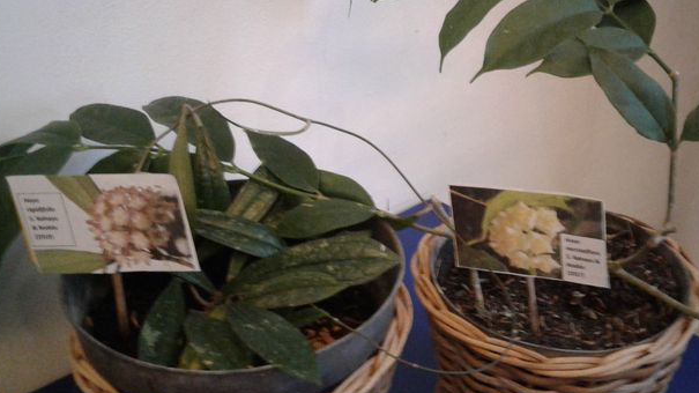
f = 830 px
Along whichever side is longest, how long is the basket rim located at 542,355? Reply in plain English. That's around 134 mm.
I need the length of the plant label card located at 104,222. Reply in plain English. Looks like 82 mm.
